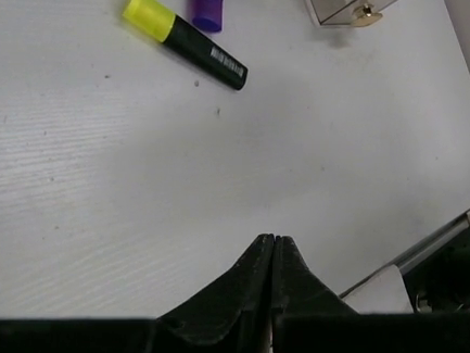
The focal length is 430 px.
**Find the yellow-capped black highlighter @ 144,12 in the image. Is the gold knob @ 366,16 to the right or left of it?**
right

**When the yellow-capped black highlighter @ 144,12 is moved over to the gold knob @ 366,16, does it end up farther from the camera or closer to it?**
farther

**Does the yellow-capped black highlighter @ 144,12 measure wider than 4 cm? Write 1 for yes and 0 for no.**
0

